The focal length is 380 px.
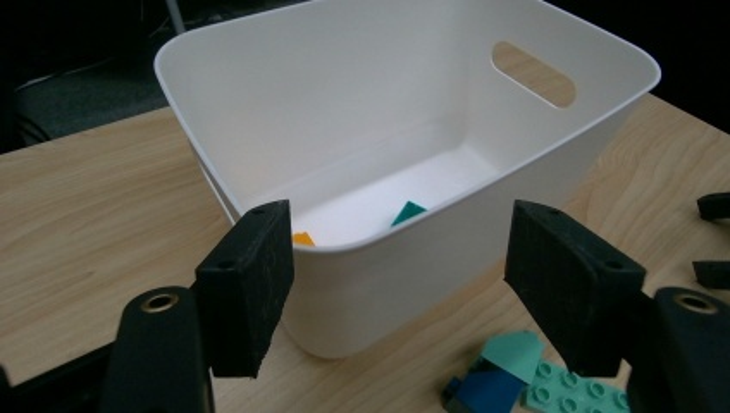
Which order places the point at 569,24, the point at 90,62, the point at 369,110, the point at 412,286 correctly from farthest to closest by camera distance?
the point at 90,62 → the point at 369,110 → the point at 569,24 → the point at 412,286

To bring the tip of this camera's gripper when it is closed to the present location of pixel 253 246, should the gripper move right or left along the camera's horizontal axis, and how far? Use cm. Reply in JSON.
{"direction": "left", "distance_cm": 3.2}

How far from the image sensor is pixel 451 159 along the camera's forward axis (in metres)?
0.37

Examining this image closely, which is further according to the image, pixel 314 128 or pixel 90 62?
pixel 90 62

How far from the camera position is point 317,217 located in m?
0.32

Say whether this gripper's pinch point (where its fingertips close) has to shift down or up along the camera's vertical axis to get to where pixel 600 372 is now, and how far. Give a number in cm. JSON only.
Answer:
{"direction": "down", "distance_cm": 2.5}

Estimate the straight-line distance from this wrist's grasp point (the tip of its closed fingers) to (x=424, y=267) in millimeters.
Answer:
77

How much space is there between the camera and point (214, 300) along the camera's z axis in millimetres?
68

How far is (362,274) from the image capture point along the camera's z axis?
14.9 centimetres

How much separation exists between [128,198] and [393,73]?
0.26 meters

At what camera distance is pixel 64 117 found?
4.472ft

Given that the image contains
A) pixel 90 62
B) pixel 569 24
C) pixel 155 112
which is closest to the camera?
pixel 569 24

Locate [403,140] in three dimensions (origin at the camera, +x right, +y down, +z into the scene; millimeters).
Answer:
(38, -67, 376)

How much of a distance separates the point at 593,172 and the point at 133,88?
1.67 meters

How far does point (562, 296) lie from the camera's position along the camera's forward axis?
0.253ft

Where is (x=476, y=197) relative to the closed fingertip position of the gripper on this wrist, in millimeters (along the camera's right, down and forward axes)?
(36, -12, 41)

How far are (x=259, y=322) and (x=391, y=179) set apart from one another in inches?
10.97

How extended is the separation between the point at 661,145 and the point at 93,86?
182.5 cm

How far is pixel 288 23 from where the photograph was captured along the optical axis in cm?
24.6

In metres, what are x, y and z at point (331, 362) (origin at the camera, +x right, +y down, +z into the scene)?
(-0.023, 0.102, 0.246)

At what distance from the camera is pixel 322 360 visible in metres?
0.25

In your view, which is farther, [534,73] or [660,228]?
[534,73]

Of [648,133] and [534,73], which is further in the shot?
[534,73]

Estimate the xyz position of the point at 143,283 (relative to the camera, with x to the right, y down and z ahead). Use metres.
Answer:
(-0.164, 0.056, 0.274)

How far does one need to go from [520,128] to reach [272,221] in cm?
29.2

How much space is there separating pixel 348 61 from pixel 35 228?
11.27 inches

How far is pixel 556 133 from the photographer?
297 millimetres
